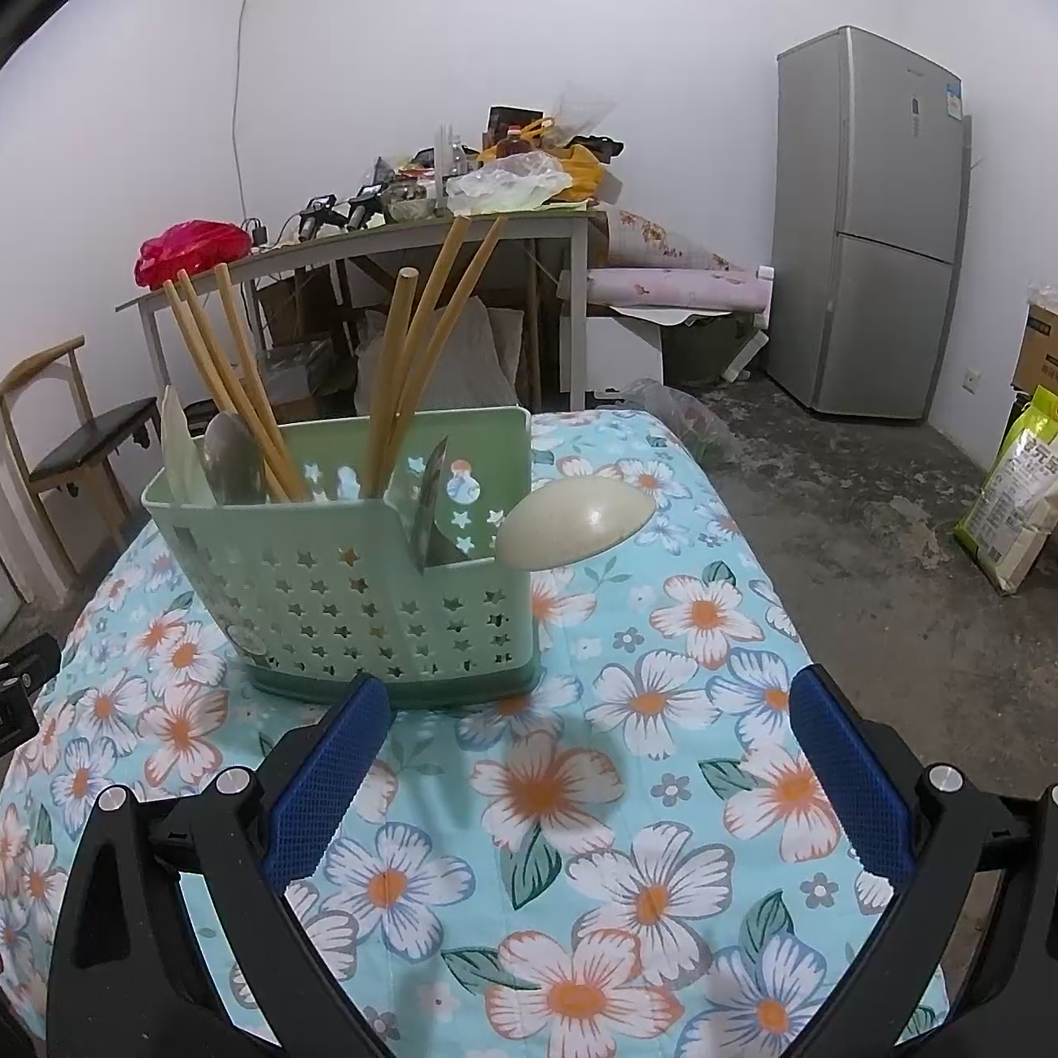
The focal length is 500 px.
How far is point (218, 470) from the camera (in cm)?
16.0
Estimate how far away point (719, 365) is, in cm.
202.2
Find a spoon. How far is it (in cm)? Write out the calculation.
Position in the image: (570, 519)
Opposite edges: (495, 546), (644, 493)
Apparent span = √((644 − 495)² + (546 − 493)²) = 158 px
Real span ≈ 5.3 cm
Distance from the camera = focal length × real span ÷ apparent span = 500 × 5.3 ÷ 158 = 16.8 cm
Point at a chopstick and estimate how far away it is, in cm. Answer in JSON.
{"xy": [385, 395], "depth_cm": 19.9}
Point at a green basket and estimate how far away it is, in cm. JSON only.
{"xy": [321, 596], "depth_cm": 19.6}
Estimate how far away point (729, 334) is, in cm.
193.3
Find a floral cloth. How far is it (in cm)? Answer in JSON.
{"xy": [606, 861], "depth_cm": 18.4}
